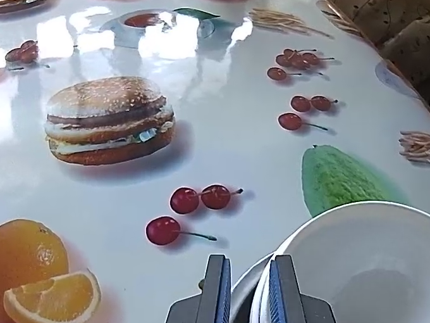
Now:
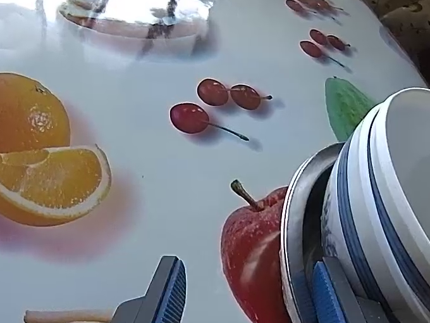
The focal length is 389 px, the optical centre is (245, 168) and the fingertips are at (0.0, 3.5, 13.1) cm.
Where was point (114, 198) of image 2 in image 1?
[104, 309]
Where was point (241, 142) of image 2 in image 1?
[209, 243]
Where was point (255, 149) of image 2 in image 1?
[223, 247]
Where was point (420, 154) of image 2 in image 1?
[351, 272]
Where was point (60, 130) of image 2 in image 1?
[60, 262]
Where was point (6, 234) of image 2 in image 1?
out of view
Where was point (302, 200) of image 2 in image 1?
[239, 305]
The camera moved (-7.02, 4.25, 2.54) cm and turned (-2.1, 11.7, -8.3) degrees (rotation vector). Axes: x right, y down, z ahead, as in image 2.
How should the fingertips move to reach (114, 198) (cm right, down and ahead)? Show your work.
Same point in image 1: (104, 309)
Lens distortion: too large to triangulate
Depth ≈ 14.3 cm
Right of the camera ≈ -5.1 cm
Down from the camera ≈ 1.1 cm
Offset = (right, down, depth) − fingertips = (-5.1, 1.1, 14.3) − (0.0, 3.5, 13.1) = (-5.1, -2.4, 1.2) cm
Between the fingers? no
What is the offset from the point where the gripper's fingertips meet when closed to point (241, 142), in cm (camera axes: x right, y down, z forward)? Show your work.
Same point in image 1: (209, 243)
Lens distortion: small
Without the rotation = (209, 243) rotated by (2.1, -11.7, 8.3) degrees = (117, 219)
Parallax in x = 117 − 241 = -124 px
Pixels from centre = 117 − 245 = -128 px
Depth = (focal length × move right − pixels from centre × move ahead) ÷ parallax = (389 × (-7.02) − (-128) × 2.54) ÷ (-124) = (-2730.78 − (-325.12)) ÷ (-124) = -2405.66 ÷ (-124) = 19.4 cm
Right of the camera = (x − centre x) × depth ÷ focal length = (241 − 245) × 19.4 ÷ 389 = -0.2 cm
Down from the camera = (y − centre y) × depth ÷ focal length = (142 − 168) × 19.4 ÷ 389 = -1.3 cm
Offset = (right, down, depth) − fingertips = (-0.2, -1.3, 19.4) − (0.0, 3.5, 13.1) = (-0.2, -4.8, 6.3) cm
Between the fingers? no
